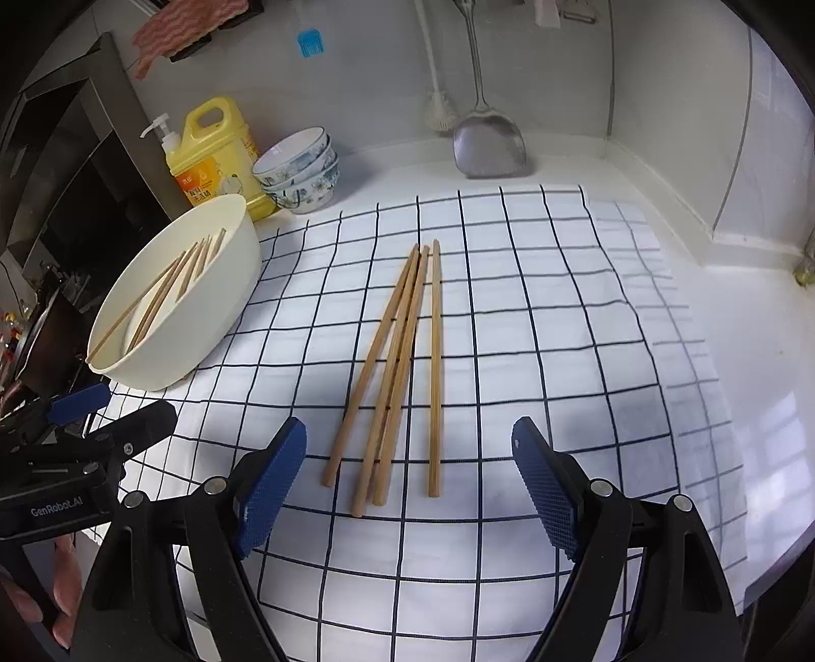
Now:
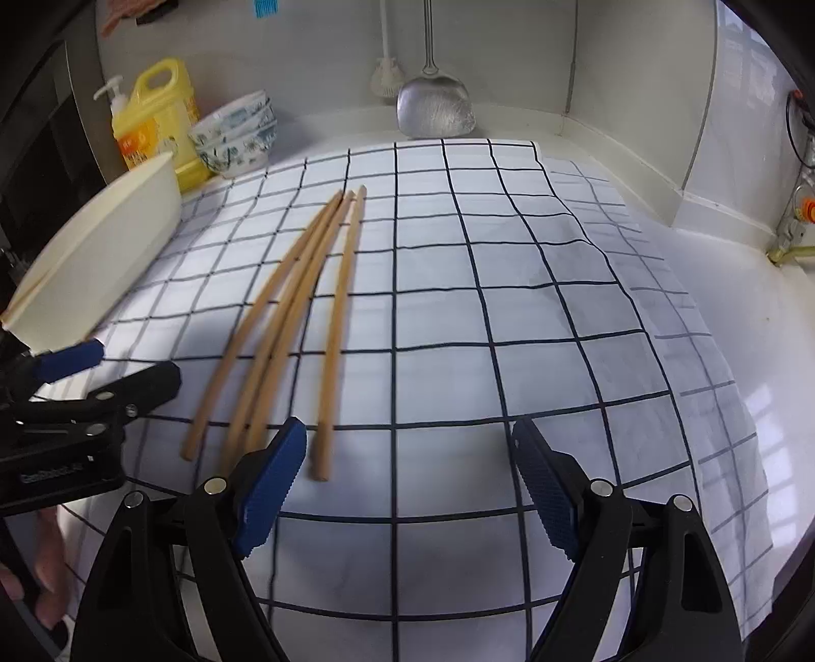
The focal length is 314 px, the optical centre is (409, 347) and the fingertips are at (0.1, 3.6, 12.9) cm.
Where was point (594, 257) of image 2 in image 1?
[627, 317]
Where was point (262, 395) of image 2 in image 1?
[385, 438]
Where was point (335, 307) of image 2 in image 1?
[433, 368]
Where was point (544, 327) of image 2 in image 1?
[584, 384]
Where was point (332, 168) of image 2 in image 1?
[404, 217]
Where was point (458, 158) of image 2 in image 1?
[516, 208]
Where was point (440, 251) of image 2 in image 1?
[507, 316]
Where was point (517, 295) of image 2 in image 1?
[566, 356]
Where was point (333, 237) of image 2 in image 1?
[420, 297]
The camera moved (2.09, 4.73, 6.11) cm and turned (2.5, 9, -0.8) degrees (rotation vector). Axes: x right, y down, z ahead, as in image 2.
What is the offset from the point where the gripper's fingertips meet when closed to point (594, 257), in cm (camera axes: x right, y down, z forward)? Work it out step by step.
Same point in image 1: (627, 317)
Lens distortion: too large to triangulate
Estimated depth ≈ 17.7 cm
Right of the camera ≈ 12.3 cm
Down from the camera ≈ -6.0 cm
Offset = (right, down, depth) − fingertips = (12.3, -6.0, 17.7) − (0.1, 3.6, 12.9) = (12.2, -9.6, 4.8) cm
Between the fingers? no
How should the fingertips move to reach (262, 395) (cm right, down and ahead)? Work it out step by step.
Same point in image 1: (385, 438)
Lens distortion: too large to triangulate
Estimated depth ≈ 13.5 cm
Right of the camera ≈ -6.9 cm
Down from the camera ≈ 2.3 cm
Offset = (right, down, depth) − fingertips = (-6.9, 2.3, 13.5) − (0.1, 3.6, 12.9) = (-7.0, -1.3, 0.6) cm
Between the fingers? no
